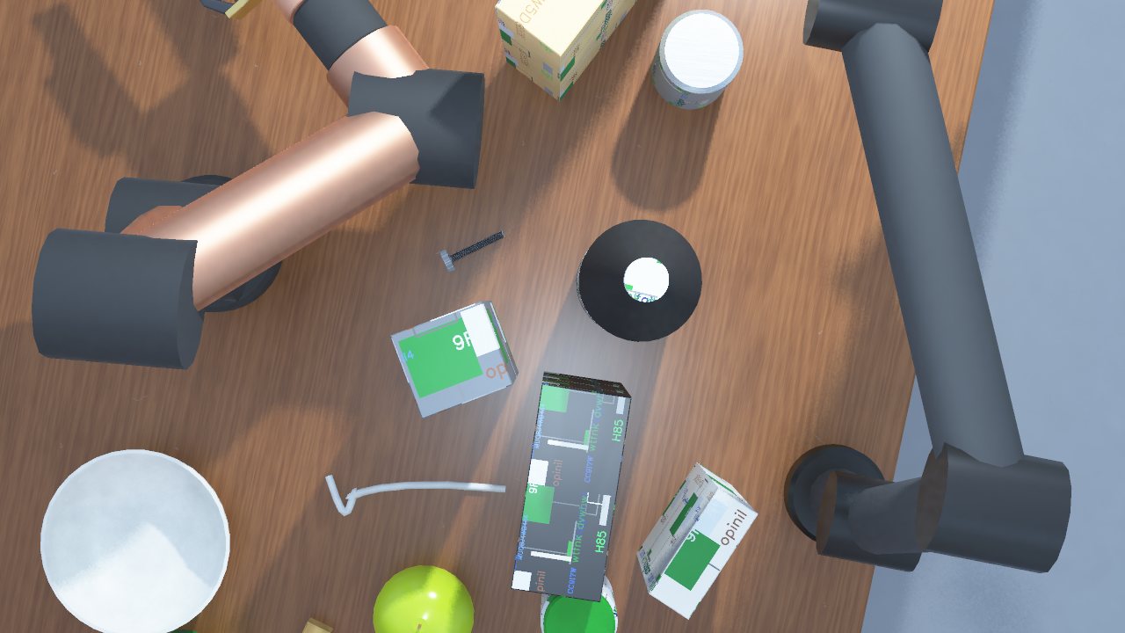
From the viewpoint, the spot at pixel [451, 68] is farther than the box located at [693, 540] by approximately 19 centimetres.
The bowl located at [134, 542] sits 145 centimetres from the camera.
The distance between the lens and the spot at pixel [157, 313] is 111 centimetres.
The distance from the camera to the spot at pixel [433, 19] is 145 centimetres.
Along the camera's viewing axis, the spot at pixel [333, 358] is 145 centimetres out.
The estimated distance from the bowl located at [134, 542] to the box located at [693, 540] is 50 centimetres.
